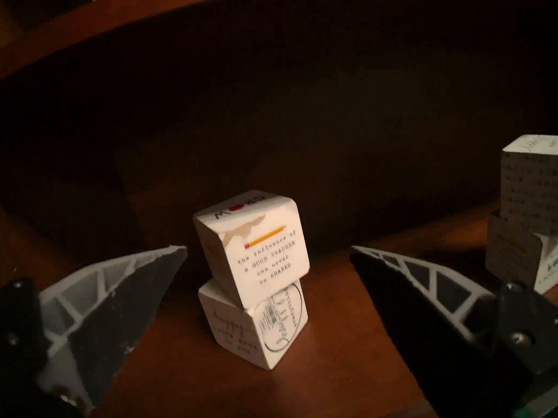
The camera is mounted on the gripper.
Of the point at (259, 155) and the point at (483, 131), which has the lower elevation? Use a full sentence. The one that's lower is the point at (483, 131).
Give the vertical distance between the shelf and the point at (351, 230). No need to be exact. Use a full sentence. Relative to the shelf, the height of the point at (351, 230) is 0 cm.
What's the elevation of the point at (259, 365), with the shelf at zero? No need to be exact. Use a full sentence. Measured up from the shelf, the point at (259, 365) is at 0 cm.
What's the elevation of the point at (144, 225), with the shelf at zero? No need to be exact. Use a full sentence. Measured up from the shelf, the point at (144, 225) is at 10 cm.
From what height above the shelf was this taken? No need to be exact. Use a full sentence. The lens's height over the shelf is 23 cm.
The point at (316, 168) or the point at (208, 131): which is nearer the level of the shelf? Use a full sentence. Of the point at (316, 168) and the point at (208, 131), the point at (316, 168) is lower.
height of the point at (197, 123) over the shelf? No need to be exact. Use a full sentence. Relative to the shelf, the height of the point at (197, 123) is 24 cm.
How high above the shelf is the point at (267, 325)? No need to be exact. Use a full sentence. Measured up from the shelf, the point at (267, 325) is at 5 cm.
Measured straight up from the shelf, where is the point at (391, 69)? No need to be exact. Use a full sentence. Relative to the shelf, the height of the point at (391, 69) is 26 cm.
